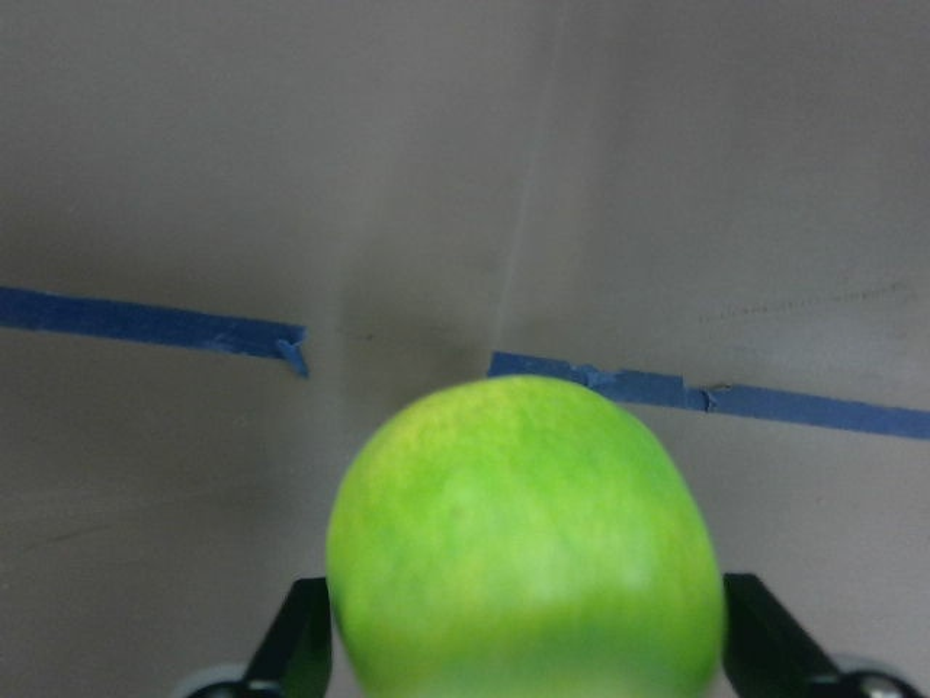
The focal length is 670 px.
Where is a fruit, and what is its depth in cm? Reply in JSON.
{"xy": [520, 553], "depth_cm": 13.4}
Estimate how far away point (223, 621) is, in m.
0.195
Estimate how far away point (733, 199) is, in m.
0.183
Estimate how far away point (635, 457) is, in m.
0.156
